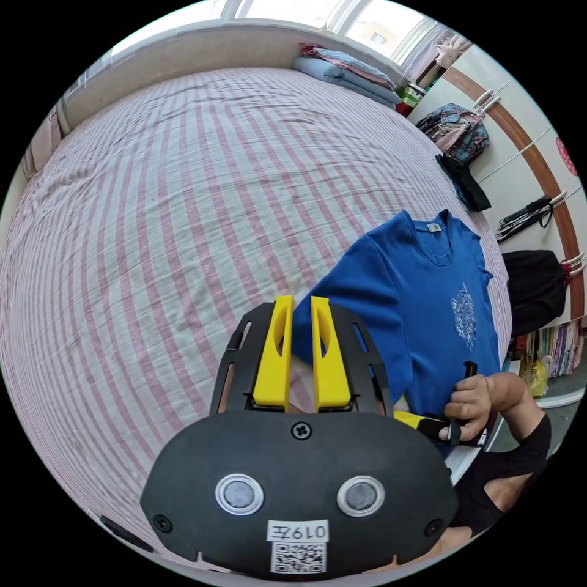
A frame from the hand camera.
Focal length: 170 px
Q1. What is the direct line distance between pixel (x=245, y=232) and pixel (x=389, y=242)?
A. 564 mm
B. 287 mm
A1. B.

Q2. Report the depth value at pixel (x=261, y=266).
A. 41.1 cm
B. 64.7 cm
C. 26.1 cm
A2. C.

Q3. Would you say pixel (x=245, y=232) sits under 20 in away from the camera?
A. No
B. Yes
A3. B.

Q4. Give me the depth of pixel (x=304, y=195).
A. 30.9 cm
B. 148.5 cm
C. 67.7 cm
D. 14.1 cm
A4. A.

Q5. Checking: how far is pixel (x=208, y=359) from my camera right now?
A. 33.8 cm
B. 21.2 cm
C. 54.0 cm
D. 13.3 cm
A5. B.

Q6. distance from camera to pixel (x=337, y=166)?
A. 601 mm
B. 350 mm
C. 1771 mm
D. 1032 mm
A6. B.

